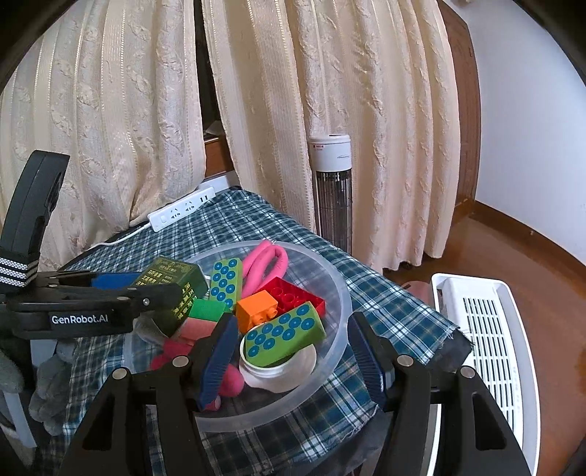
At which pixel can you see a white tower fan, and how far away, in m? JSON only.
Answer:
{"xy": [331, 182], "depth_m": 0.619}

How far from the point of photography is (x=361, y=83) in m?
0.581

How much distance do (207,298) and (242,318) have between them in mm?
51

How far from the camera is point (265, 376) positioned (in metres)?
0.148

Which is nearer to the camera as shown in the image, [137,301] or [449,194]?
[137,301]

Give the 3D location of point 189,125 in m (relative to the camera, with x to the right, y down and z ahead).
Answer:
(-0.239, -0.303, 0.413)

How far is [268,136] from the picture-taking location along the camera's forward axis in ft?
1.744

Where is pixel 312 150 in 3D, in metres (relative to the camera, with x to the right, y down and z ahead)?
(0.049, -0.287, 0.558)

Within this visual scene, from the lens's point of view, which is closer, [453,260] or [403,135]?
[403,135]

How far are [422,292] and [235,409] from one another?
124.4 centimetres

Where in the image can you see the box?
[171, 278]

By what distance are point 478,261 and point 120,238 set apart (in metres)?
1.988

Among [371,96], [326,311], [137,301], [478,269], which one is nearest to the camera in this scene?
[137,301]

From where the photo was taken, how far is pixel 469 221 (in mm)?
1685

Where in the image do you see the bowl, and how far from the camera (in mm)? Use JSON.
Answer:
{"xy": [338, 293], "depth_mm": 194}

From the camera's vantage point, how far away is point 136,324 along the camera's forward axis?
7.27 inches

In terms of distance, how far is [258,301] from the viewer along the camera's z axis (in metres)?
0.191

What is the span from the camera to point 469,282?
0.366 metres

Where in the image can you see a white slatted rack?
[483,329]

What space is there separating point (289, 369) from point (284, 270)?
0.121m

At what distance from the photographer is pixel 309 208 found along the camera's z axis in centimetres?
61.2
